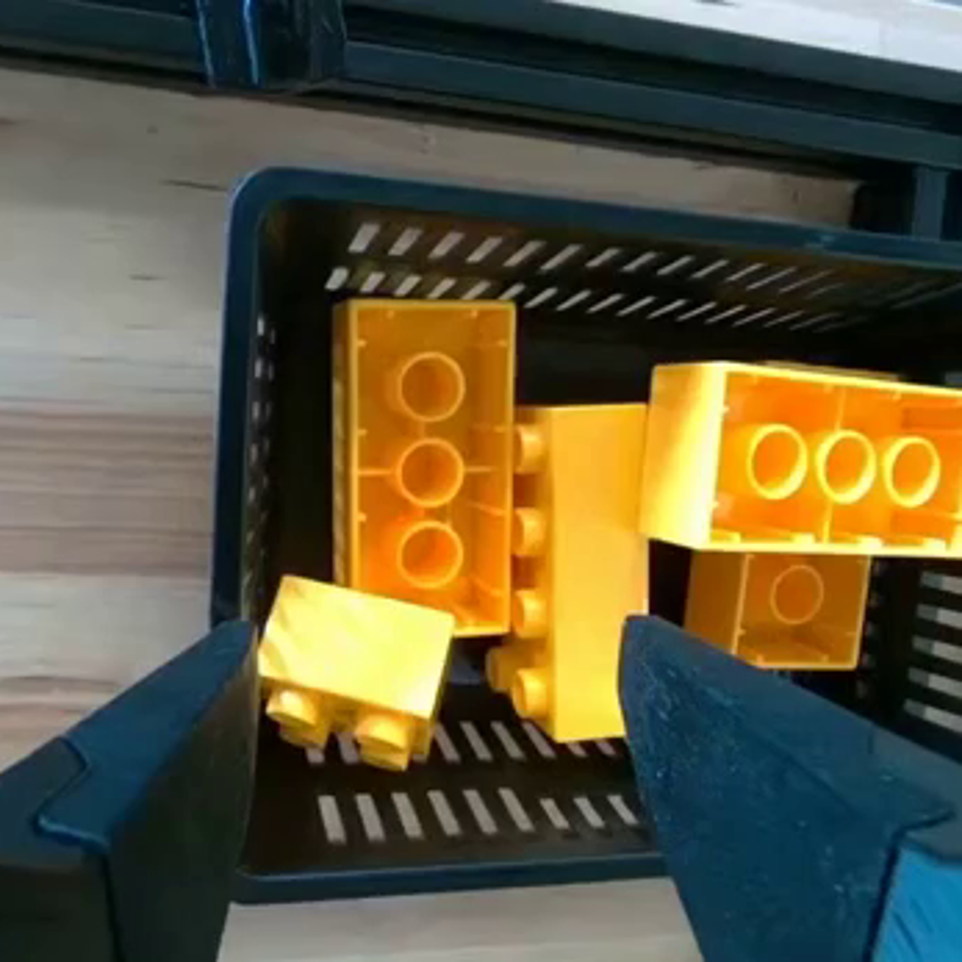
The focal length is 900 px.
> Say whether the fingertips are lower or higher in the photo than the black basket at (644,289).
Lower.
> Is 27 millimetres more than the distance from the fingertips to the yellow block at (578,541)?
No.
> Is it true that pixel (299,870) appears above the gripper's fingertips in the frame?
No.
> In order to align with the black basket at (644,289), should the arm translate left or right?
Right.
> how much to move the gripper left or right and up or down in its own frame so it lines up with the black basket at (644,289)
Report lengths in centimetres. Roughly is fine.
4 centimetres to the right, then 3 centimetres up.
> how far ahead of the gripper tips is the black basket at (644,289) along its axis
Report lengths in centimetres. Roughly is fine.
~8 centimetres.
